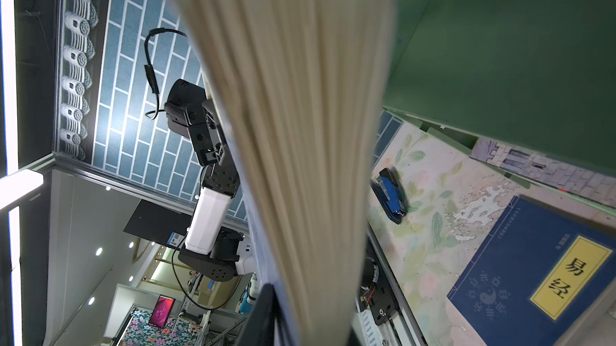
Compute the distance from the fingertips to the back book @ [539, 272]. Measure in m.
roughly 0.377 metres
